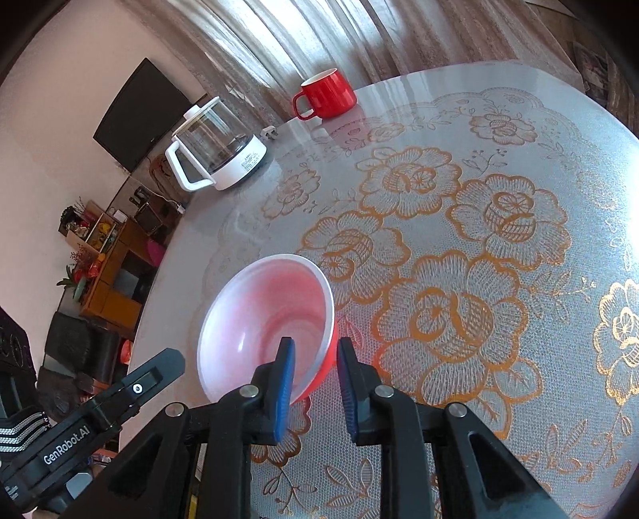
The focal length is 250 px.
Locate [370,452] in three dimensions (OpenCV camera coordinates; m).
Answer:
(0.036, 0.110, 0.124)

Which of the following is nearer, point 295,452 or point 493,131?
point 295,452

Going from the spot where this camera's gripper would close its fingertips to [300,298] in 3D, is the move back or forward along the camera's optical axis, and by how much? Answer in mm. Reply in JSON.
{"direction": "forward", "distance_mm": 55}

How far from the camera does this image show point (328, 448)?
0.452 ft

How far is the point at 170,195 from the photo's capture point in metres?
1.908

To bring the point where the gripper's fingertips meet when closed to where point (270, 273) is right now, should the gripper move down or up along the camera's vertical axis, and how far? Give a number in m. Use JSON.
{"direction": "up", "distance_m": 0.040}

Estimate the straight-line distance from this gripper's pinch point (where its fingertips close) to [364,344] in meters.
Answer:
0.051

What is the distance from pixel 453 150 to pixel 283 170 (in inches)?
10.17

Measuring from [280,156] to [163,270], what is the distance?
32.4cm

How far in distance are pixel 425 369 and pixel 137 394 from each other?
16.7 cm

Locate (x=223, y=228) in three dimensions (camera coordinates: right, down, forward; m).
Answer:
(-0.145, -0.081, 0.369)

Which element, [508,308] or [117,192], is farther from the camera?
[117,192]

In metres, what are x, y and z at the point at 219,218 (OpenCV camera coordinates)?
(-0.165, -0.106, 0.399)

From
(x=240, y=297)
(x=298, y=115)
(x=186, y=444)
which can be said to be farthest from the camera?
(x=298, y=115)

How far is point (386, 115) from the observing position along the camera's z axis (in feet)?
1.028

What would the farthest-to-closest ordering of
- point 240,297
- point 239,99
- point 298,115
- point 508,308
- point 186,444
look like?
point 239,99
point 298,115
point 240,297
point 508,308
point 186,444

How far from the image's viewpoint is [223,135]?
0.372 m

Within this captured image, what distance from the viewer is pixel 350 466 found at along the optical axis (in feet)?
0.408

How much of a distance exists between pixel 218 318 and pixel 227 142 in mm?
353

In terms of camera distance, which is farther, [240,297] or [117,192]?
[117,192]

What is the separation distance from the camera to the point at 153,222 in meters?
2.067

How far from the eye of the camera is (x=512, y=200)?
152 mm

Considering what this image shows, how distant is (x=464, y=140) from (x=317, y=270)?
24.0cm

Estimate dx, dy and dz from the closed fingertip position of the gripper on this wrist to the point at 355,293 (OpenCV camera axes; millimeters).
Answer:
(31, -25, 62)

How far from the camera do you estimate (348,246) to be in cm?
21.9

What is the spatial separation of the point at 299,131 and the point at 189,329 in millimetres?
415

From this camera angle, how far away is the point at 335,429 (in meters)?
0.143
